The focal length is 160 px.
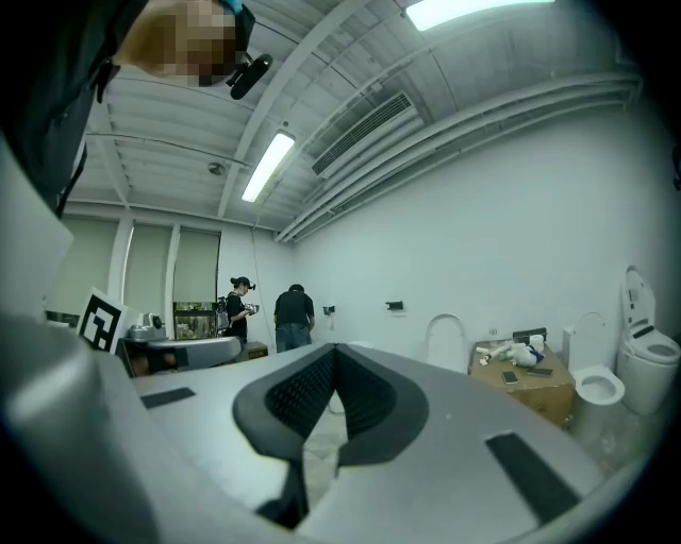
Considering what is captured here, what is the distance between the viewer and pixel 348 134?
137.8 cm

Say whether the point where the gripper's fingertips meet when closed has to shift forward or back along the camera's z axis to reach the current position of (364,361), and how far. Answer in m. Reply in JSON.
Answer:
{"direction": "back", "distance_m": 0.019}

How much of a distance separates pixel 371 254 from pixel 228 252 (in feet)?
8.730

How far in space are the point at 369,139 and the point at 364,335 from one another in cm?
236.8

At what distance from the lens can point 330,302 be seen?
265.9cm

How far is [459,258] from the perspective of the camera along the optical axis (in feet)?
4.411

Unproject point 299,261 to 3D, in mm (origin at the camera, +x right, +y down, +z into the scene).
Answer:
(-875, -103, 3506)

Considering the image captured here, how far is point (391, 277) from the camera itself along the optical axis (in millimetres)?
1888

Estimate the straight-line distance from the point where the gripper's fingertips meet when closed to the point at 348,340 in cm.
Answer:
243.3

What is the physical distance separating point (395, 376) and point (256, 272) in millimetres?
3426

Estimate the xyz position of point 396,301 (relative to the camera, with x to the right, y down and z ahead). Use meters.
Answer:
(0.677, 0.410, 1.809)

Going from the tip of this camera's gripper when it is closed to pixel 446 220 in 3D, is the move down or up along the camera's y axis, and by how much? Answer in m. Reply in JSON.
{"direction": "up", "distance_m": 0.530}

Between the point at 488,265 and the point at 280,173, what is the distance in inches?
95.27

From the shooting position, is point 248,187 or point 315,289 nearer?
point 248,187

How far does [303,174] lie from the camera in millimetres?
2127

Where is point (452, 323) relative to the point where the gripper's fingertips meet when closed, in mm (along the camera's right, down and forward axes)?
(965, 428, 1039)

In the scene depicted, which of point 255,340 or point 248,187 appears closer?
point 248,187

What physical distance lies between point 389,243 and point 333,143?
4.363 ft

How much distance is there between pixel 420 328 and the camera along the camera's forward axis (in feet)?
5.093

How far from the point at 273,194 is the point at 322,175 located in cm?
106.9

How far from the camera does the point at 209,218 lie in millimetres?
2583

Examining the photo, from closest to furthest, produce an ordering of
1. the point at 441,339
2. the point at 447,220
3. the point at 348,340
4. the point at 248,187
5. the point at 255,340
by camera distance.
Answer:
the point at 441,339, the point at 447,220, the point at 248,187, the point at 348,340, the point at 255,340

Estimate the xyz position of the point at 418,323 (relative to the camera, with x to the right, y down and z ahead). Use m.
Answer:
(0.862, 0.618, 1.578)

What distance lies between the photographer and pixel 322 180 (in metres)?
2.270

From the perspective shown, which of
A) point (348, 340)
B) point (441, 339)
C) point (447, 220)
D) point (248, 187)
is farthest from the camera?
point (348, 340)

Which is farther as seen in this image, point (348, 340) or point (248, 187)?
point (348, 340)

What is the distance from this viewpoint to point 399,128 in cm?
123.1
